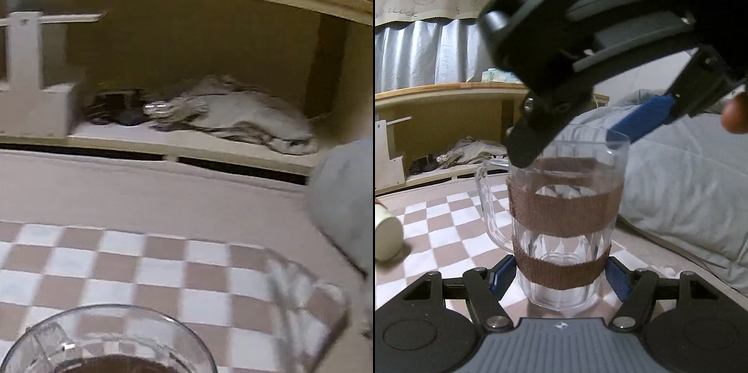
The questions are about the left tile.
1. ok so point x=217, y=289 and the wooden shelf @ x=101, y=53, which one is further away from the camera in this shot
The wooden shelf @ x=101, y=53.
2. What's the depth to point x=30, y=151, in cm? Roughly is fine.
73 centimeters.
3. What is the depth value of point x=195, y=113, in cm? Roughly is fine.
79 centimeters.
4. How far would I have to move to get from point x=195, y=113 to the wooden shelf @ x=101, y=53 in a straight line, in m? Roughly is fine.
0.25 meters.
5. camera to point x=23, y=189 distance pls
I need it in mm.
594 millimeters.
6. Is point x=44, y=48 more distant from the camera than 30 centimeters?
Yep.
